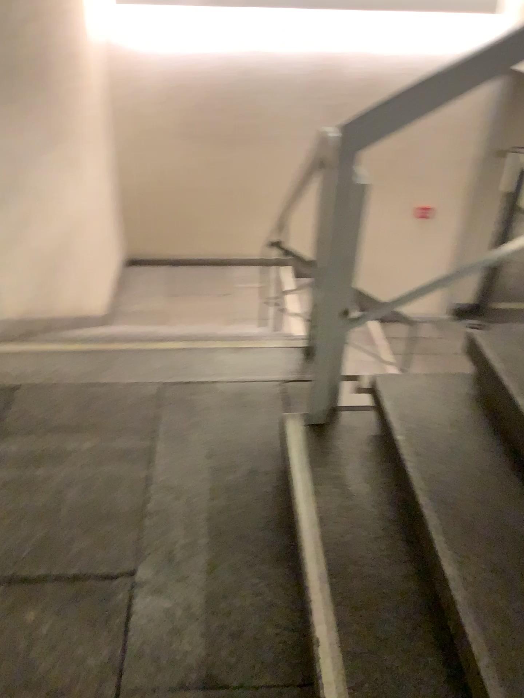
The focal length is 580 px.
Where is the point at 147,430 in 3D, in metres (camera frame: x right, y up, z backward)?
(-0.41, -0.33, -2.10)

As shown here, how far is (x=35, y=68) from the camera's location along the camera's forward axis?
318 cm

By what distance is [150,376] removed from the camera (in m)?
2.37

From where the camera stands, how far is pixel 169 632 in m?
1.46

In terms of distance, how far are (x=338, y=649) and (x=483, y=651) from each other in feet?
1.04

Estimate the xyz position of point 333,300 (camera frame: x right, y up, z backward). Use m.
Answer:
(0.21, 0.12, -1.70)

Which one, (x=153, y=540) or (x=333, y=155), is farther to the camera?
(x=153, y=540)

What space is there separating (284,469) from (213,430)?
343 mm

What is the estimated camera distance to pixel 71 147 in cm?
375

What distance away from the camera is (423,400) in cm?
176

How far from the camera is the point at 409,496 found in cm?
149

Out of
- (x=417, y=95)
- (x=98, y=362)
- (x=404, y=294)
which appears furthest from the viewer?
(x=98, y=362)

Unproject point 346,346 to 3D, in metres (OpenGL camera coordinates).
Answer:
(0.27, -0.02, -1.83)

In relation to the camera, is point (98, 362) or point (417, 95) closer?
point (417, 95)

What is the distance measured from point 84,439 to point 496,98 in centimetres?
165

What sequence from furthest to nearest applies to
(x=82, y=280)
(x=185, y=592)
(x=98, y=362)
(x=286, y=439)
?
1. (x=82, y=280)
2. (x=98, y=362)
3. (x=286, y=439)
4. (x=185, y=592)

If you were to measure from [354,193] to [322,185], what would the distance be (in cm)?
9

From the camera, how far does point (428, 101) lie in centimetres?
135

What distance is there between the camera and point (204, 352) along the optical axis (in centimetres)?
252

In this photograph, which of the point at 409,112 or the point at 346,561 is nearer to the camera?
the point at 409,112

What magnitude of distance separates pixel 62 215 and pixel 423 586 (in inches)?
125

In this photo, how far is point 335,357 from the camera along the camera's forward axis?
186 centimetres

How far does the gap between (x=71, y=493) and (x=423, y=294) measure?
1.26m
